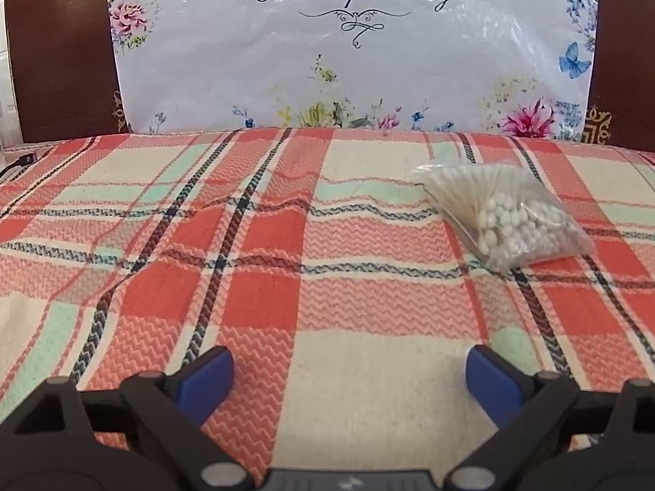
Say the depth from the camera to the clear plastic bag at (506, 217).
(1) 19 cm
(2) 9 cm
1

